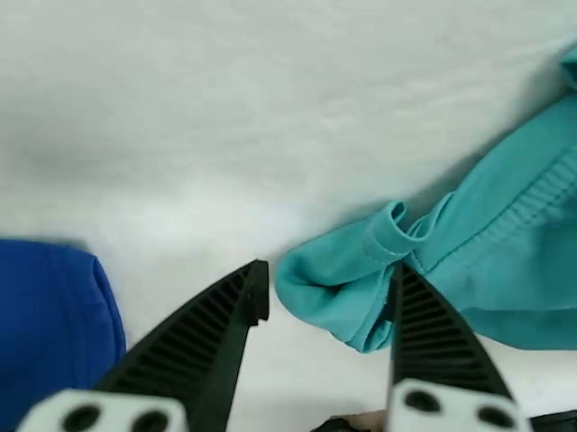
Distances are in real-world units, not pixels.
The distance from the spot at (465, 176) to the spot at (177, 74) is 107mm.
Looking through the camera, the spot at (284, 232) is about 161mm away.
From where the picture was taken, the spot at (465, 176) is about 152mm away.
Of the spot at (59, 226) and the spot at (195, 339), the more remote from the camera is the spot at (59, 226).
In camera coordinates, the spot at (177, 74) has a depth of 121mm.
